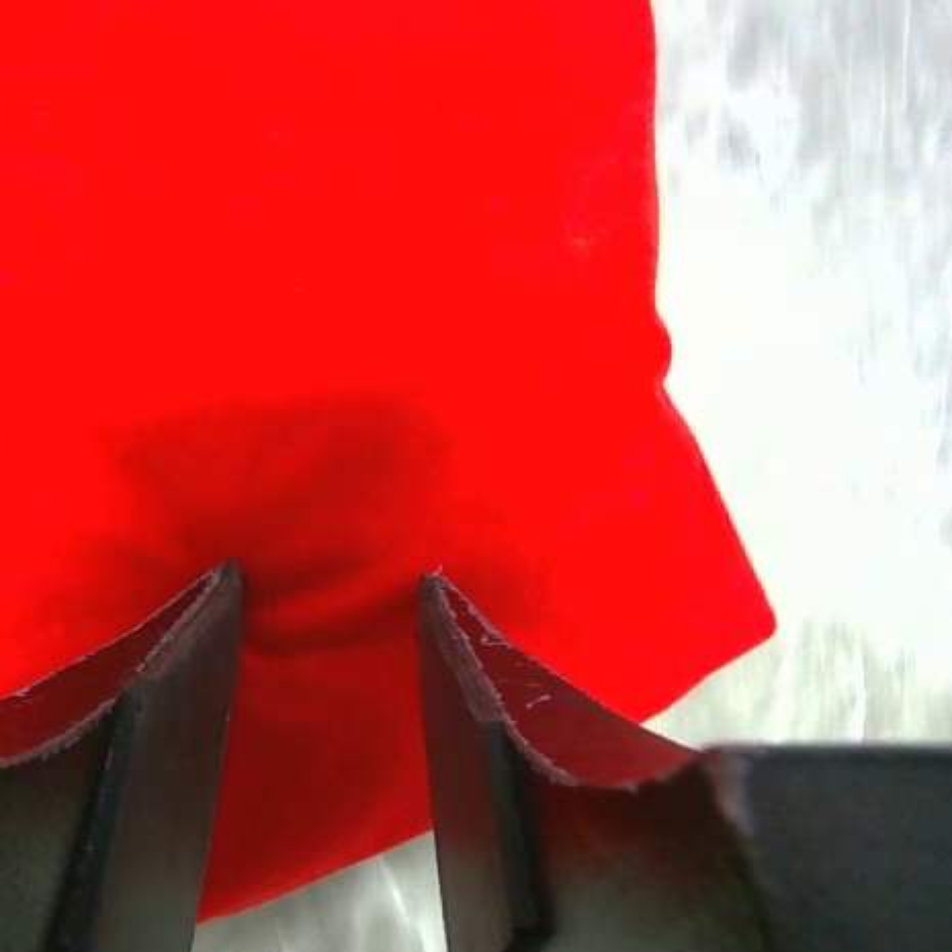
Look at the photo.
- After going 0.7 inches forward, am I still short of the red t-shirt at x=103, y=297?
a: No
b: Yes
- b
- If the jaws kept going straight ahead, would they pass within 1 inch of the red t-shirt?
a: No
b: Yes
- a
